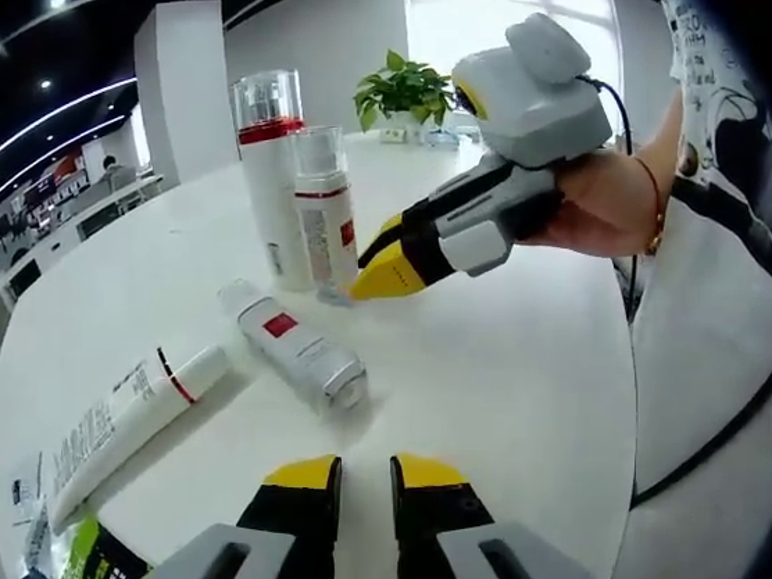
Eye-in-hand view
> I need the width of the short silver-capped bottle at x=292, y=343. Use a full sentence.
In reality, the short silver-capped bottle at x=292, y=343 is 29 mm wide.
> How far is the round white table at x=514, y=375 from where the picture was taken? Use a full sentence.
Relative to the camera, the round white table sits at a depth of 151 mm.
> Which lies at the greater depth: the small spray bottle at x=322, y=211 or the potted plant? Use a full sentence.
Looking at the small spray bottle at x=322, y=211 and the potted plant, the one further back is the potted plant.
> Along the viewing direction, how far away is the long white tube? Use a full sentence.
Measured from the camera, the long white tube is 116 mm away.
